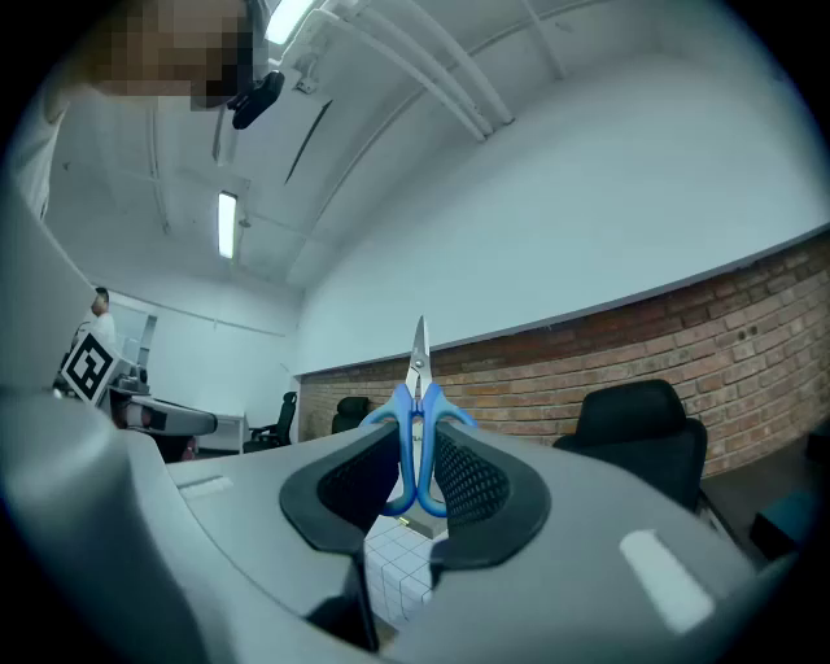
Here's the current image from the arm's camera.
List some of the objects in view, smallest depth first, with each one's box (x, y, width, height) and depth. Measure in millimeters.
1. black office chair: [332, 397, 38, 37]; 1425 mm
2. black office chair: [243, 392, 54, 62]; 2039 mm

